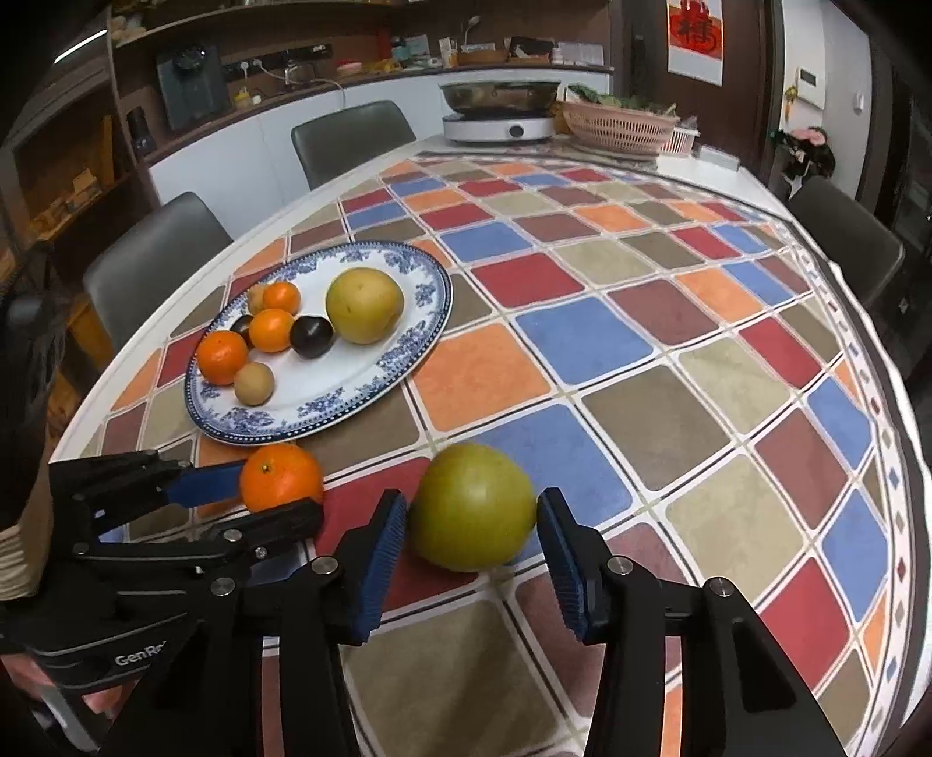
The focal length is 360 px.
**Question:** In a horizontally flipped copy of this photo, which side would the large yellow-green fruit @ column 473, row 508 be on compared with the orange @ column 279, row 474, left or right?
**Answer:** Left.

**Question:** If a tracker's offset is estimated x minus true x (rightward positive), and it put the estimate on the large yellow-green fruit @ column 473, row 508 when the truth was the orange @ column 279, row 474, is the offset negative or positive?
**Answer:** Positive.

